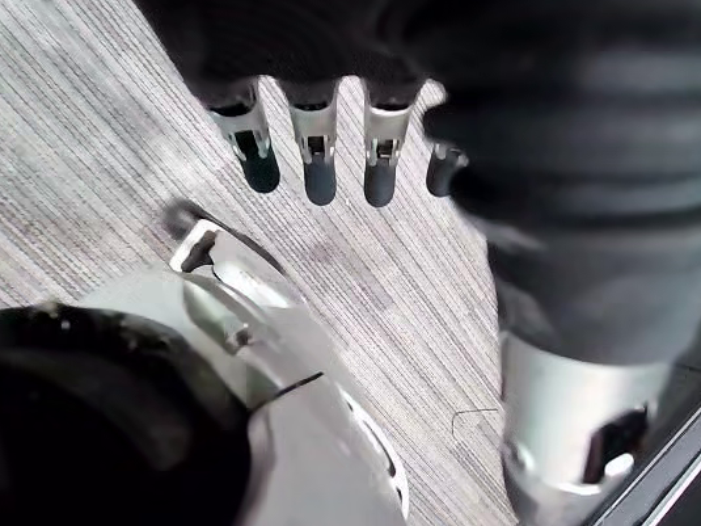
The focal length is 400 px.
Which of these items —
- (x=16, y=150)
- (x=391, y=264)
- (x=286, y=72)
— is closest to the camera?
(x=286, y=72)

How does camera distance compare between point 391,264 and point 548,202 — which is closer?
point 548,202

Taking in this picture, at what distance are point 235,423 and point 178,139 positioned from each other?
1.711 feet

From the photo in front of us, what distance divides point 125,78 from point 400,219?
0.420 meters

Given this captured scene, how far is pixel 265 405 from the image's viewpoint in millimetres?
123

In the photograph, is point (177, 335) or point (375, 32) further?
point (177, 335)

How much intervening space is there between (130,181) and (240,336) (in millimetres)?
462

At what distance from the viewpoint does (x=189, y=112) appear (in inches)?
21.73

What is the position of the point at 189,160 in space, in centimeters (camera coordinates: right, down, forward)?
(-21.6, -13.6, 55.5)

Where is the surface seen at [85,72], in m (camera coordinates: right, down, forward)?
(-0.322, -0.230, 0.514)

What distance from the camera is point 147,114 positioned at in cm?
53.7

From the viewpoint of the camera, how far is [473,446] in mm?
727

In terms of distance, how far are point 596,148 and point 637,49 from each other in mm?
12

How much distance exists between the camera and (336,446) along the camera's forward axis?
12.8cm

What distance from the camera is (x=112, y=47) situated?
0.522m

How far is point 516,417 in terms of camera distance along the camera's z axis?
0.089 m

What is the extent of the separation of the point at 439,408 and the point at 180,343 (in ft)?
2.133

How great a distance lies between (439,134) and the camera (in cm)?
7.0

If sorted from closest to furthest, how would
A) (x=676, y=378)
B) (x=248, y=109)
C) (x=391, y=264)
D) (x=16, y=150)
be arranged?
(x=248, y=109) < (x=16, y=150) < (x=391, y=264) < (x=676, y=378)

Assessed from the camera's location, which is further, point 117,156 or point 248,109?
point 117,156

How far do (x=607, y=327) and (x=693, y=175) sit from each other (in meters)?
0.027

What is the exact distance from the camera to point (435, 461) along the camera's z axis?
701 millimetres

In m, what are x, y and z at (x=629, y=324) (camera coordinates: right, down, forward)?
(0.048, 0.011, 0.067)
